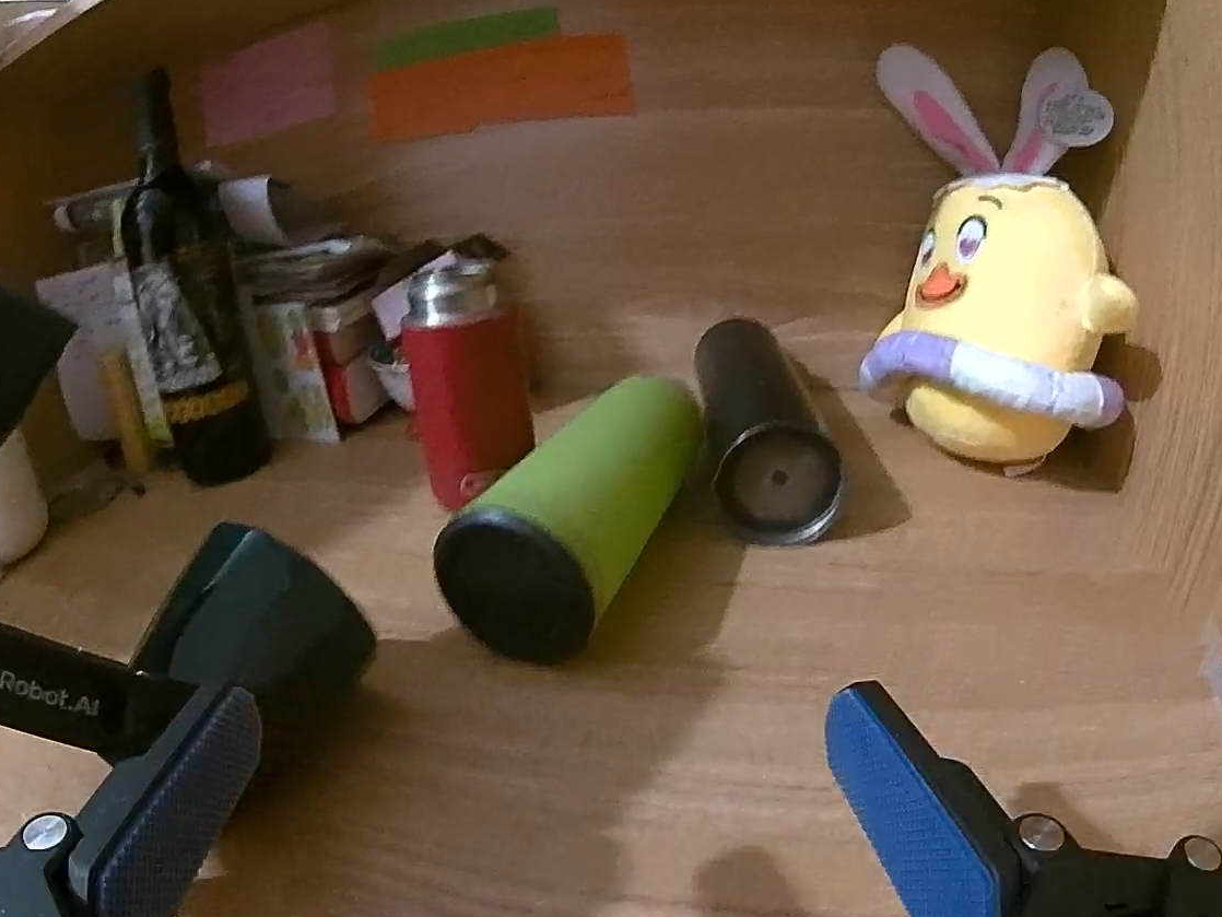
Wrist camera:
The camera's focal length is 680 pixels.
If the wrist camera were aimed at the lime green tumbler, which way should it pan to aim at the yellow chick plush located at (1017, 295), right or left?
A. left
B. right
B

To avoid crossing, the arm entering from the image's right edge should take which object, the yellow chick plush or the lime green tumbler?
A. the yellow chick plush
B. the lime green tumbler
A

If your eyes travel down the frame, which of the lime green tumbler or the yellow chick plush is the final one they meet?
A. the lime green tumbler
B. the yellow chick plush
A

